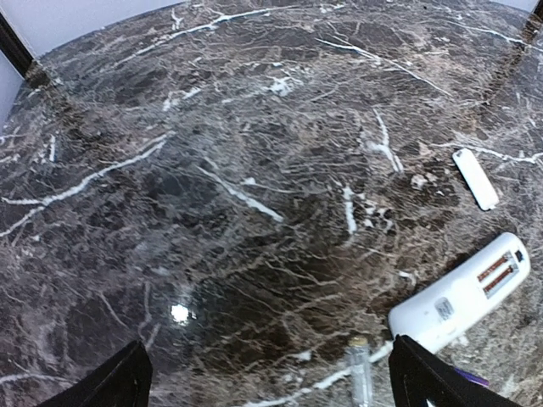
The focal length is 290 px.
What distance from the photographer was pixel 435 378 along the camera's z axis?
0.06 meters

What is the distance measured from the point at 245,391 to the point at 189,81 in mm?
292

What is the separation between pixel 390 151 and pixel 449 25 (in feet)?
0.97

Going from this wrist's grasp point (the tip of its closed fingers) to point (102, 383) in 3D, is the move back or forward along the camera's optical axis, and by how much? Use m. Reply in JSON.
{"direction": "back", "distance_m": 0.030}

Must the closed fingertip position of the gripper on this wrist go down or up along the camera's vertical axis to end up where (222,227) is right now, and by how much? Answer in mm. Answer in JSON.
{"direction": "up", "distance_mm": 36}

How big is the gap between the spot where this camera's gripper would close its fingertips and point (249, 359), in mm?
104

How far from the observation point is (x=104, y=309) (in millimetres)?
199

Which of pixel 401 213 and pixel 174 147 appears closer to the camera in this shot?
pixel 401 213

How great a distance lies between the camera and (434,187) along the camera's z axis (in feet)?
0.73

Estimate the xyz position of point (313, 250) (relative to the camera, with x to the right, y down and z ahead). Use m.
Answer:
(0.036, 0.034, 0.209)

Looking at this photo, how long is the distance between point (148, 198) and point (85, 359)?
14.9cm

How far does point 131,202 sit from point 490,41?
0.54 meters

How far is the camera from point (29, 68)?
35.6 cm

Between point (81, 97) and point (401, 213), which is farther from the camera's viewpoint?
point (81, 97)

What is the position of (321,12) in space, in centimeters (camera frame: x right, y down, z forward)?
(7.8, -26.1, 33.1)

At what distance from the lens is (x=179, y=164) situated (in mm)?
246

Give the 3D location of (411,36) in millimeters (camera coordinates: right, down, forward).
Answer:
(194, -223, 307)

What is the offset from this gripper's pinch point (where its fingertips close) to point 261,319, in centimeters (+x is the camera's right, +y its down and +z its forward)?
(-0.4, 2.6, 10.0)

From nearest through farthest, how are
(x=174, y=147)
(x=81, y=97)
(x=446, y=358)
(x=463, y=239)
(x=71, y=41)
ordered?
(x=446, y=358) → (x=463, y=239) → (x=174, y=147) → (x=81, y=97) → (x=71, y=41)

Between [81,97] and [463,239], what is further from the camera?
[81,97]

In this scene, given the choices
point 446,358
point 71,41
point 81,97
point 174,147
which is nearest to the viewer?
point 446,358

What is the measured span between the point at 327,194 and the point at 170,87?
202 mm

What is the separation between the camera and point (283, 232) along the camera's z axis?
216mm

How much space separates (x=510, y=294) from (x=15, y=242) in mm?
478

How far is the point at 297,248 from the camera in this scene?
0.21 m

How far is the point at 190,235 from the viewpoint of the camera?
220mm

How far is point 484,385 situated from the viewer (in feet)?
0.49
